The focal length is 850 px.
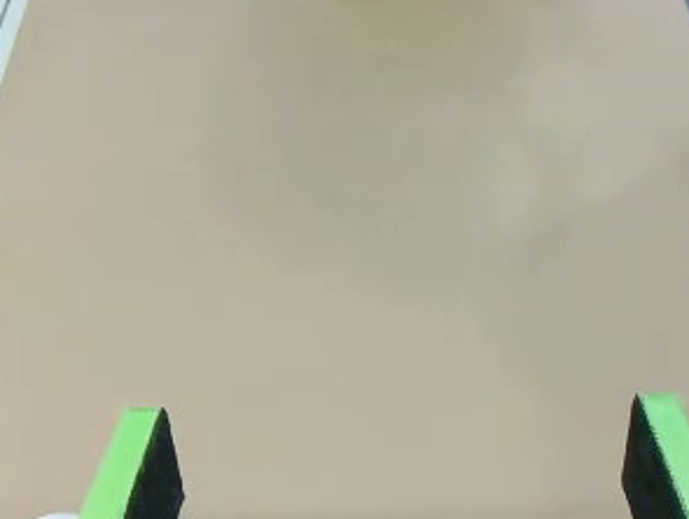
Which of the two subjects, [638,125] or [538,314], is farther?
[638,125]

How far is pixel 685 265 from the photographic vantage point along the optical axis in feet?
1.84

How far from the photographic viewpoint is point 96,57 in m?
0.69

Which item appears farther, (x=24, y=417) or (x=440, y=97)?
(x=440, y=97)

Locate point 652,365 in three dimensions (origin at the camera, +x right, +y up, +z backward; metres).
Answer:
(0.197, -0.071, -0.524)

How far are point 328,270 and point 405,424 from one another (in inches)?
4.72

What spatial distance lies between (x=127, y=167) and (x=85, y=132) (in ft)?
0.18

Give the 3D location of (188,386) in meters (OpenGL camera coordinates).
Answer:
(-0.100, -0.082, -0.535)

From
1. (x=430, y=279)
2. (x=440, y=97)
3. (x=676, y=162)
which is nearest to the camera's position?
(x=430, y=279)

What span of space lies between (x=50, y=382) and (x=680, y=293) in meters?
0.42

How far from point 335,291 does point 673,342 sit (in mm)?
227

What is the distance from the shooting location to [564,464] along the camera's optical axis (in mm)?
495

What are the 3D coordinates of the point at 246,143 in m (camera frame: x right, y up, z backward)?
(-0.074, 0.086, -0.632)

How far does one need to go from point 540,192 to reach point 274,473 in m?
0.27

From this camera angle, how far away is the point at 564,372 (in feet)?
1.73

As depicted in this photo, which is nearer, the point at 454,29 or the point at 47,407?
the point at 47,407

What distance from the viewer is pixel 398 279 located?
22.31 inches

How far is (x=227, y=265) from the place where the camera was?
0.58 metres

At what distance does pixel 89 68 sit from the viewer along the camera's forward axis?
0.68 m

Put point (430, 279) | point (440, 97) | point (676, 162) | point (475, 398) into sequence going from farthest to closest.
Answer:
point (440, 97) → point (676, 162) → point (430, 279) → point (475, 398)

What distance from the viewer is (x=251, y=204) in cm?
60.3

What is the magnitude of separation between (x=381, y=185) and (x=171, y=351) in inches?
7.42

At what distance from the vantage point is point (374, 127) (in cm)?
63.3
